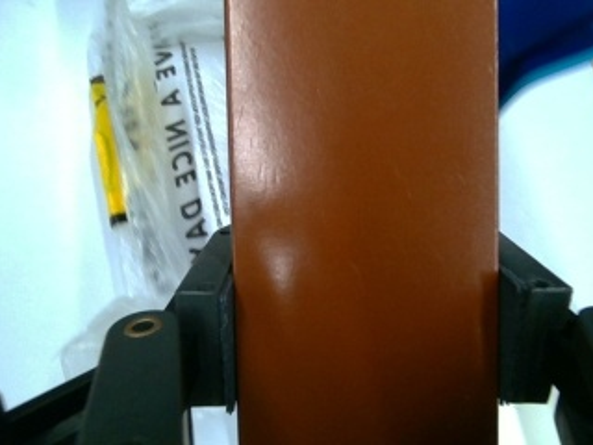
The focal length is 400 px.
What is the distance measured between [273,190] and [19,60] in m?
0.32

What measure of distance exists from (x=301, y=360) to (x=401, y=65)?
0.188ft

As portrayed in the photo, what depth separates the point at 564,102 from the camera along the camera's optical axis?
34.2 cm

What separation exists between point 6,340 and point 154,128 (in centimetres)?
15.2

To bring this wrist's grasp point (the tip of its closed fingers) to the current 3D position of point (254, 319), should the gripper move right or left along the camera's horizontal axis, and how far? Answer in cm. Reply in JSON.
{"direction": "left", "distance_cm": 2.3}

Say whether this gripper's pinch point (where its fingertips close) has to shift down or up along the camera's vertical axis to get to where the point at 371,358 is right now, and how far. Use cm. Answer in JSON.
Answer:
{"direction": "down", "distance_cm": 1.9}

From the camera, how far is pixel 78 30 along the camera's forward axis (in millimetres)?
311

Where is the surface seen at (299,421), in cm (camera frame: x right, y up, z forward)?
(0.1, -3.8, 7.6)

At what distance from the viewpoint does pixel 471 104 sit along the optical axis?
0.07m

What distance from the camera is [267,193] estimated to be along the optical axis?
2.94 inches

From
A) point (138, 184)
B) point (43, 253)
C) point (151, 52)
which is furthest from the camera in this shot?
point (151, 52)

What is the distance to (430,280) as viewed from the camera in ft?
0.24

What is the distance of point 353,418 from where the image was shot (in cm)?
7.5

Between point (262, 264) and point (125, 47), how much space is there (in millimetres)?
230

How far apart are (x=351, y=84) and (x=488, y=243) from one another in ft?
0.13

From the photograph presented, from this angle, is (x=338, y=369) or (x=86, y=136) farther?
(x=86, y=136)

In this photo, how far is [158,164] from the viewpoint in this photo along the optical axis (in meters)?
0.24

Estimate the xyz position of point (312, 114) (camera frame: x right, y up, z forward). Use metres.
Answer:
(0.003, 0.020, 0.074)

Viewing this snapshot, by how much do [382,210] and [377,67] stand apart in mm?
26

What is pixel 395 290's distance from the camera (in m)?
0.07

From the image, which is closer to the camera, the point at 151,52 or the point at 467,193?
the point at 467,193

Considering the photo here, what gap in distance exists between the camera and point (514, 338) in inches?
2.74

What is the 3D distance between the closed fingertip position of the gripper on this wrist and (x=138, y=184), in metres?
0.16

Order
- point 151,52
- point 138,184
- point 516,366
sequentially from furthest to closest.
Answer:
point 151,52
point 138,184
point 516,366

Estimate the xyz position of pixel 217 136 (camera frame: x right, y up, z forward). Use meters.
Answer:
(-0.057, 0.062, 0.296)

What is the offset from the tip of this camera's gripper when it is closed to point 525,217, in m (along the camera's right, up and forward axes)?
(0.165, 0.010, 0.194)

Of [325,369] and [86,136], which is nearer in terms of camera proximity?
[325,369]
